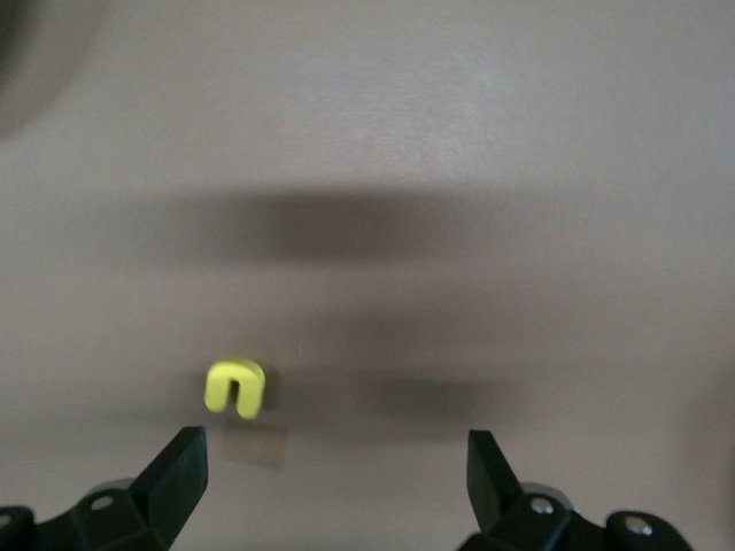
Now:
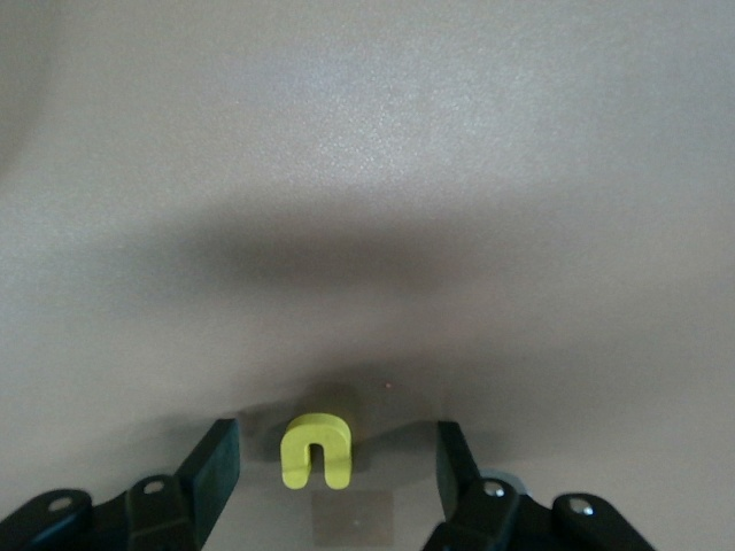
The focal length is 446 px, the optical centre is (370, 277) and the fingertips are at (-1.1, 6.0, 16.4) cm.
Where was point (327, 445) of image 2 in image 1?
[244, 384]
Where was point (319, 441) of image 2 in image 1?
[238, 379]
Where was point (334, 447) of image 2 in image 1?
[249, 386]
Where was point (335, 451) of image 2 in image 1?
[250, 390]
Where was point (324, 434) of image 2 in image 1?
[243, 375]
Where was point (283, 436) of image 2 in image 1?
[210, 369]
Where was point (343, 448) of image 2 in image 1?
[257, 388]
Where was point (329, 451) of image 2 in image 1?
[244, 389]
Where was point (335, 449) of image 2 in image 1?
[250, 388]
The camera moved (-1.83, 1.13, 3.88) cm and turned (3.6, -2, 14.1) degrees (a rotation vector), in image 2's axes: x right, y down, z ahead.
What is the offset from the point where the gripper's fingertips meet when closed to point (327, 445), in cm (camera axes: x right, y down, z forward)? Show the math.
Same point in image 1: (244, 384)
Lens distortion: small
With the camera's turn undone = (244, 384) rotated by (-3.6, 2, -14.1) degrees = (292, 439)
Parallax in x = 292 - 327 = -35 px
Pixels from centre = 292 - 370 = -78 px
Depth = (focal length × move right - pixels from centre × move ahead) / parallax = (446 × (-1.83) - (-78) × 3.88) / (-35) = (-816.18 - (-302.64)) / (-35) = -513.54 / (-35) = 14.7 cm
Right of the camera = (x - centre x) × depth / focal length = (327 - 370) × 14.7 / 446 = -1.4 cm
Down from the camera = (y - centre y) × depth / focal length = (445 - 277) × 14.7 / 446 = 5.5 cm
Offset = (right, down, depth) - fingertips = (-1.4, 5.5, 14.7) - (-1.1, 6.0, 16.4) = (-0.3, -0.5, -1.7) cm
If I closed now, would that point be between the fingertips? yes
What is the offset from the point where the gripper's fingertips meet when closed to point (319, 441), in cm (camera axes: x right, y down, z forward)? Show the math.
Same point in image 1: (238, 379)
Lens distortion: small
With the camera's turn undone = (238, 379) rotated by (-3.6, 2, -14.1) degrees = (285, 435)
Parallax in x = 285 - 319 = -34 px
Pixels from centre = 285 - 370 = -85 px
Depth = (focal length × move right - pixels from centre × move ahead) / parallax = (446 × (-1.83) - (-85) × 3.88) / (-34) = (-816.18 - (-329.8)) / (-34) = -486.38 / (-34) = 14.3 cm
Right of the camera = (x - centre x) × depth / focal length = (319 - 370) × 14.3 / 446 = -1.6 cm
Down from the camera = (y - centre y) × depth / focal length = (441 - 277) × 14.3 / 446 = 5.3 cm
Offset = (right, down, depth) - fingertips = (-1.6, 5.3, 14.3) - (-1.1, 6.0, 16.4) = (-0.5, -0.7, -2.1) cm
If I closed now, would that point be between the fingertips? yes
